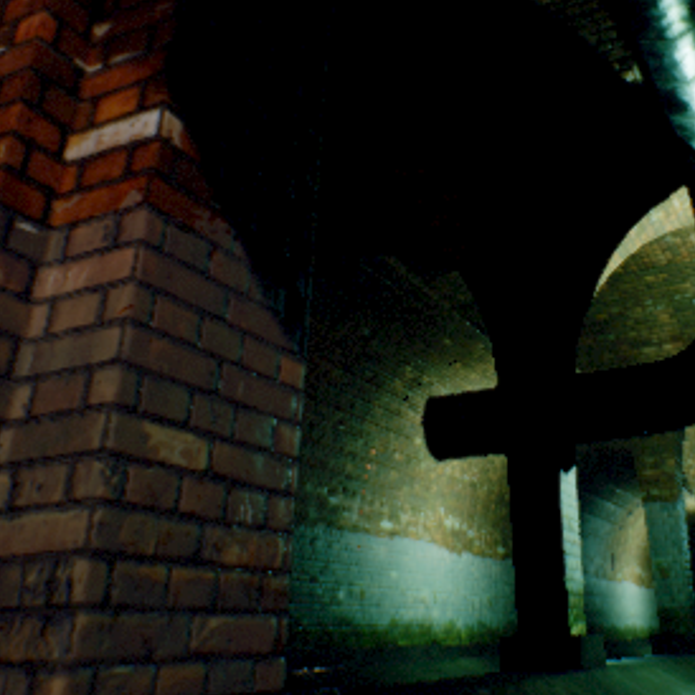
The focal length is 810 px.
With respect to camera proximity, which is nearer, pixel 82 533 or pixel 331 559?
pixel 82 533

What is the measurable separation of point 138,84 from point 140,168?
27cm

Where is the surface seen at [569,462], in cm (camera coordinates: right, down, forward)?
(187, 94, 668)

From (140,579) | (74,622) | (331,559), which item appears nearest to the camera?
(74,622)

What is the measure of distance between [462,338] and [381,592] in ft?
14.6

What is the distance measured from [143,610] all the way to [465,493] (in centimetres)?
1514

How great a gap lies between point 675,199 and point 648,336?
3432 millimetres

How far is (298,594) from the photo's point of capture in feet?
38.7

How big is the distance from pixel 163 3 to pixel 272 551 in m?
1.45

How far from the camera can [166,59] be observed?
209 cm

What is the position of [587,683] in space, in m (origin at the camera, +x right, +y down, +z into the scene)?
(1.57, 2.12, 5.30)

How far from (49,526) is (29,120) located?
0.96 metres

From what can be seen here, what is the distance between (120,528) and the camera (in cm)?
177

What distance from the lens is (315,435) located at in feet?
40.3

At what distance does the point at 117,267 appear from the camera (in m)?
1.92

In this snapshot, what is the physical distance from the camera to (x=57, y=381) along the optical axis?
6.24ft

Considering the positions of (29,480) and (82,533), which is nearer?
(82,533)

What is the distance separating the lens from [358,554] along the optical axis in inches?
520

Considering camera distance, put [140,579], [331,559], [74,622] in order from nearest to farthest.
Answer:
1. [74,622]
2. [140,579]
3. [331,559]

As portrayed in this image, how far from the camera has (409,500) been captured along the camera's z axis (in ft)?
48.2

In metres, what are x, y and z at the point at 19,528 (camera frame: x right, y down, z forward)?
(-0.63, 0.34, 1.82)

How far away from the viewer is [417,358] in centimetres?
1279

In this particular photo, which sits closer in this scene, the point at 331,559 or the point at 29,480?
the point at 29,480
